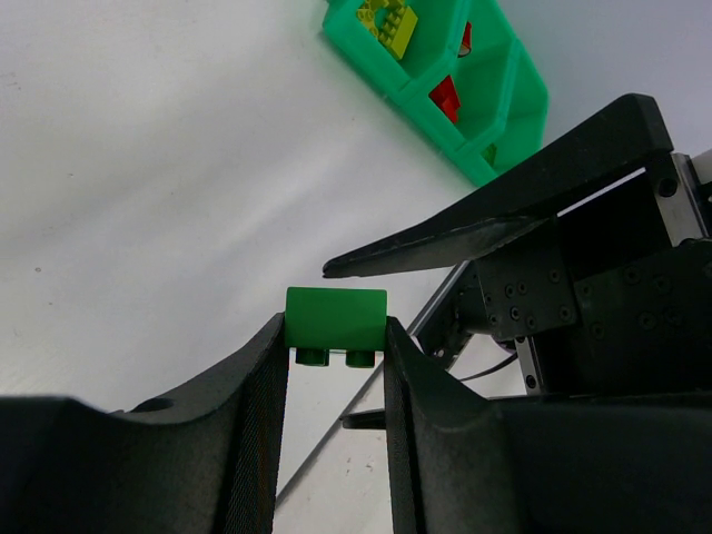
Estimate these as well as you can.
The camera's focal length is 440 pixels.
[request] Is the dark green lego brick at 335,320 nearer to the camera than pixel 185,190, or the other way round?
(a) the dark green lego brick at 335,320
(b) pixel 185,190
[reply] (a) the dark green lego brick at 335,320
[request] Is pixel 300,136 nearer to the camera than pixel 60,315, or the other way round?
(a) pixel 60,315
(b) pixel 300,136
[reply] (a) pixel 60,315
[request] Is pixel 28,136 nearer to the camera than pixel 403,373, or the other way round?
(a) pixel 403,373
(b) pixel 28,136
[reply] (a) pixel 403,373
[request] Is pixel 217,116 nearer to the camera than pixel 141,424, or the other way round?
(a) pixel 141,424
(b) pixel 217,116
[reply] (a) pixel 141,424
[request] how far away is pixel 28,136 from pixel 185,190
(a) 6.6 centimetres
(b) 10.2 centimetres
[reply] (b) 10.2 centimetres
